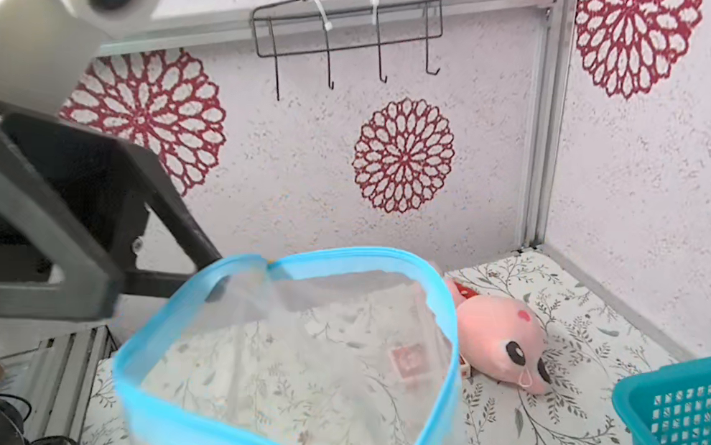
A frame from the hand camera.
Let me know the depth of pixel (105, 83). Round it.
62 cm, roughly.
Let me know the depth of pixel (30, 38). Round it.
19 cm, roughly.
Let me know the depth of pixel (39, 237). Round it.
14 cm, roughly.
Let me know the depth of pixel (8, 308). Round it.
15 cm, roughly.
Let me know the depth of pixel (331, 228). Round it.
78 cm, roughly.
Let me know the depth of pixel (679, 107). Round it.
58 cm, roughly.
